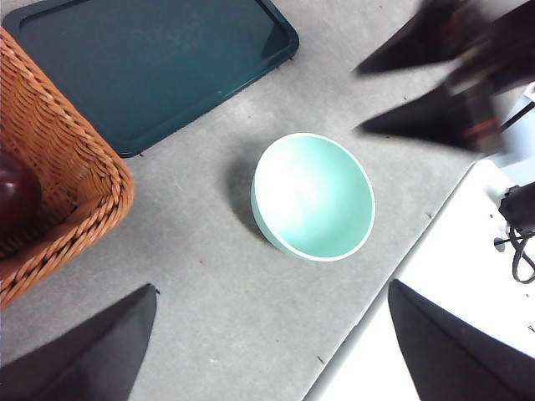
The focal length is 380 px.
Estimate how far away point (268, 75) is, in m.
0.427
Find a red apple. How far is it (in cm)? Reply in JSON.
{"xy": [19, 181], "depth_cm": 24.5}
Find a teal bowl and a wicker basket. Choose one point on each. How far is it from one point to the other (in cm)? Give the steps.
Teal bowl: pixel (313, 200), depth ≈ 40.0 cm
Wicker basket: pixel (86, 180), depth ≈ 28.2 cm
Difference across the image ≈ 18.1 cm
Depth difference = 40.0 - 28.2 = 11.8 cm
Distance = sqrt(difference across the image^2 + depth difference^2) = sqrt(18.1^2 + 11.8^2) = 21.6 cm
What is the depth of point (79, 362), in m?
0.082
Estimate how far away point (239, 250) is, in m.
0.350
